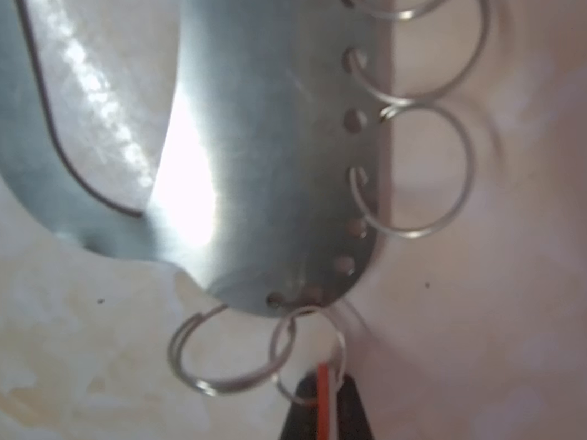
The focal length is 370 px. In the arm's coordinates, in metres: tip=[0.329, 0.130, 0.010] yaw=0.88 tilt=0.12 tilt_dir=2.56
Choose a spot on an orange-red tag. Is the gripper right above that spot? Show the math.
Orange-red tag: pixel (322, 421)
Spot straight below the gripper: (319, 399)
Gap right in the picture ≈ 0.000 m
Gap up in the picture ≈ 0.009 m, ignoring height (the point only appears below the landing spot because of the viewpoint)
Picture right, in the arm's axes = (cos(yaw), sin(yaw)) = (cos(0.88), sin(0.88)) = (0.637, 0.771)
Picture up, in the arm's axes = (-sin(yaw), cos(yaw)) = (-0.771, 0.637)
Move = gap right × picture right + gap up × picture up = 0.000 × (0.637, 0.771) + 0.009 × (-0.771, 0.637) = (-0.007, 0.006) m
New position = tip + move = (0.329, 0.130) + (-0.007, 0.006) = (0.322, 0.136) m
Distance to move = √((-0.007)² + 0.006²) = 0.009 m
Lined up (within 0.02 m)? 0.009 < 0.02, so yes
